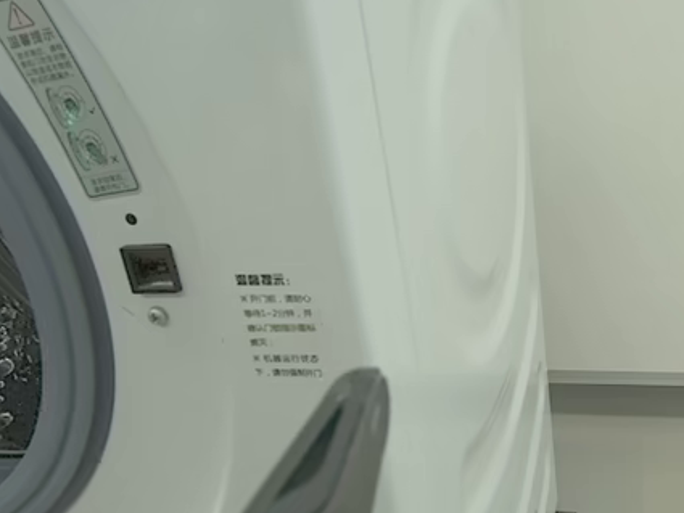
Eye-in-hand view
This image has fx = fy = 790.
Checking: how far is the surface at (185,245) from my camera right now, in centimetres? Estimated at 34.2 centimetres.
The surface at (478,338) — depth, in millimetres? That's 492 millimetres.
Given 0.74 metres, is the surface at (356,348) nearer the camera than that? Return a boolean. true
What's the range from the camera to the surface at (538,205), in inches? That's 36.1 inches.
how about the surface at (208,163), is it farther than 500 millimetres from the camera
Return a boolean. false
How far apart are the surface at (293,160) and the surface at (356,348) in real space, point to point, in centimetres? Close to 7.3 centimetres.
